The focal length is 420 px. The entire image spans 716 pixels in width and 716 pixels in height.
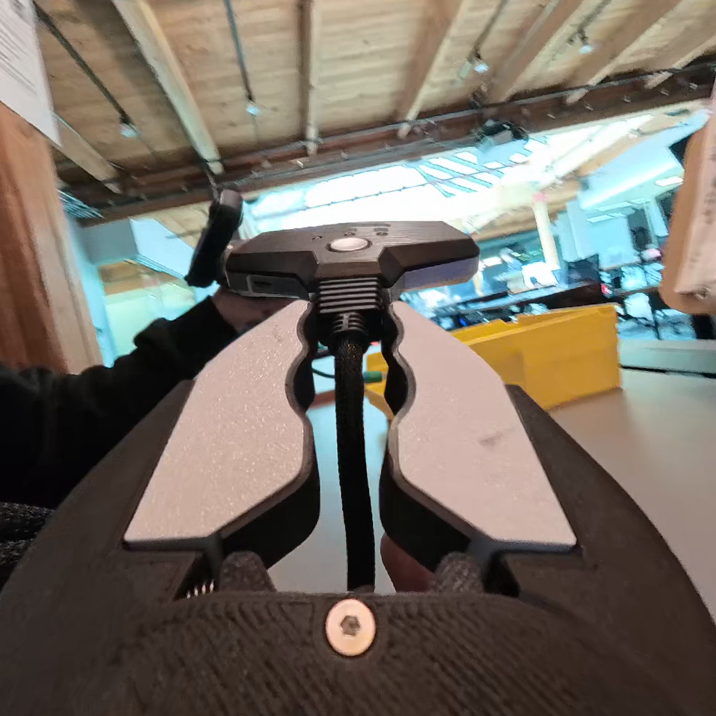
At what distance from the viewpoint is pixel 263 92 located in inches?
165.81

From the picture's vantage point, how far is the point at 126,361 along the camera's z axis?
48.9 centimetres

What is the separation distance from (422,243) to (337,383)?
0.071 m

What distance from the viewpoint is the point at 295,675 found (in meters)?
0.048

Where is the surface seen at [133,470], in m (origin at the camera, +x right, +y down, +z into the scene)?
(-0.039, 0.019, 0.074)

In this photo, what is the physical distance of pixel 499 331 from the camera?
0.710 metres

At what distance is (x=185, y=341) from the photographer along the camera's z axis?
48.9cm

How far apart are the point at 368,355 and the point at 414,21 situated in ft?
14.374

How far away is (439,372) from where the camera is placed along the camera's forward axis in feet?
0.322

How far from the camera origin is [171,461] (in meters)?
0.075

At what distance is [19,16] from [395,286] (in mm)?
1353

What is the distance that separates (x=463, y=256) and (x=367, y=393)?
446mm

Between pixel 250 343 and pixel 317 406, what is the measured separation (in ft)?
2.602

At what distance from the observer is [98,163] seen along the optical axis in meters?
4.523

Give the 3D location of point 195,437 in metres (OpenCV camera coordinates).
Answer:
(-0.031, 0.015, 0.080)

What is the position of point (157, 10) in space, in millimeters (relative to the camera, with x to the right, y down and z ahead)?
(-1476, -2570, 2923)

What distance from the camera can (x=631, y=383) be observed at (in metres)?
0.537
